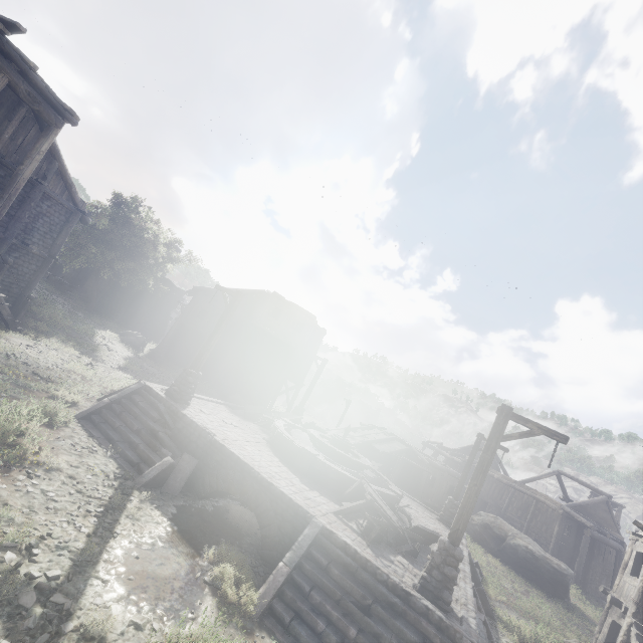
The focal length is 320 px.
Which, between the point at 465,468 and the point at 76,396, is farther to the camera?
the point at 465,468

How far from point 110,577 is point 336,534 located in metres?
4.62

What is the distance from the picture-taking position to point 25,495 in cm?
625

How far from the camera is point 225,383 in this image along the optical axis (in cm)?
2730

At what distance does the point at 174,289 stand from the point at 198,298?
11279mm

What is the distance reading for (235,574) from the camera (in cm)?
711

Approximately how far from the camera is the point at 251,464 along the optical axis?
30.6 feet

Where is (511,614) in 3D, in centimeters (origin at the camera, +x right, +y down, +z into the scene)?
(802, 1234, 1355)

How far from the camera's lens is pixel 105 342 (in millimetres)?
21516

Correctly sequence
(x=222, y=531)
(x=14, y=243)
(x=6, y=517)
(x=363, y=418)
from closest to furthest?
(x=6, y=517) < (x=222, y=531) < (x=14, y=243) < (x=363, y=418)

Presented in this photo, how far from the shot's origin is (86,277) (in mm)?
36344

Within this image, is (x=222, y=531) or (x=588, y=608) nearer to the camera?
(x=222, y=531)

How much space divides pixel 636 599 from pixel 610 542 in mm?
20001

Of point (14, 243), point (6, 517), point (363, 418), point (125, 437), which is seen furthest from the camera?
point (363, 418)

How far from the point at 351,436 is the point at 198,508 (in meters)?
25.0

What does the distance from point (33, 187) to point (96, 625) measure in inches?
714

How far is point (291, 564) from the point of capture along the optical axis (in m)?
7.11

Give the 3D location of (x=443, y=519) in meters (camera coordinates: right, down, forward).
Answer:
(6.00, 9.75, 15.80)

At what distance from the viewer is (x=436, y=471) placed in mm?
27734

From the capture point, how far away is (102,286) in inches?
1352

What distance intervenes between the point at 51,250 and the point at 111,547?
17.2 metres

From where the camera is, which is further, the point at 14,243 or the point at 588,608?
the point at 588,608

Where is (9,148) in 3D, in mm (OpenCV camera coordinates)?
(-13198, -7332, 13602)
